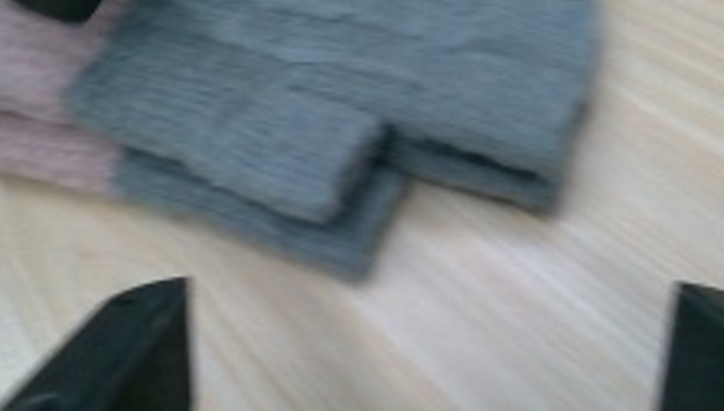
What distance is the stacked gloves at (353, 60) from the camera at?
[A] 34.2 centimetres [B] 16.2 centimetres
B
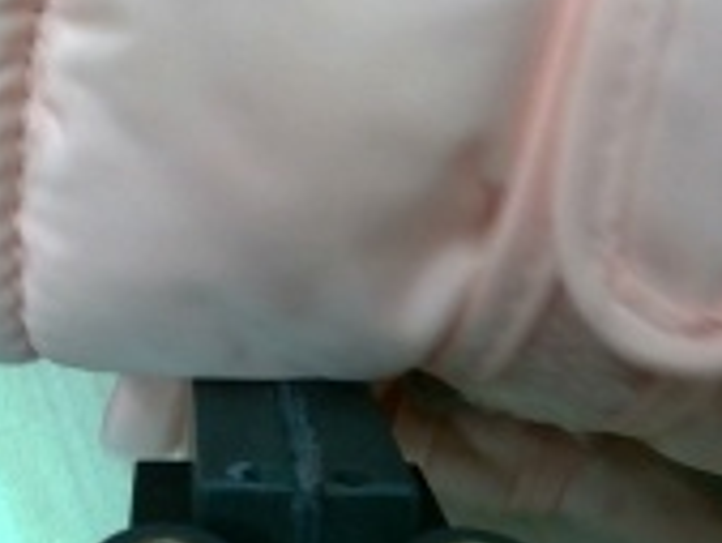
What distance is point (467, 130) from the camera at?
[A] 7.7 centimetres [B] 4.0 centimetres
A
